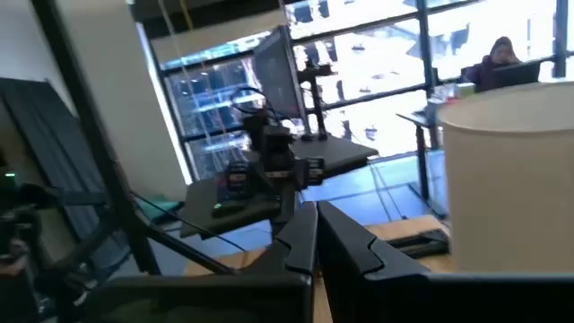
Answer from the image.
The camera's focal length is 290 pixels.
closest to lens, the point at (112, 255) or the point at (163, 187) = the point at (112, 255)
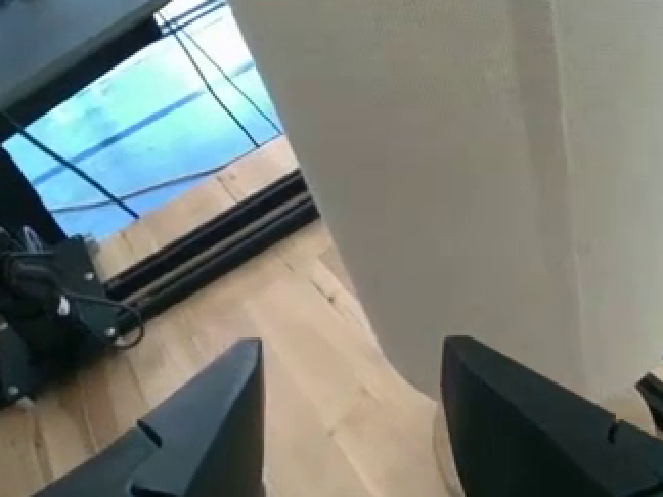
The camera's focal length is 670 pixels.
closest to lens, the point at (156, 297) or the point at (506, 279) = the point at (506, 279)
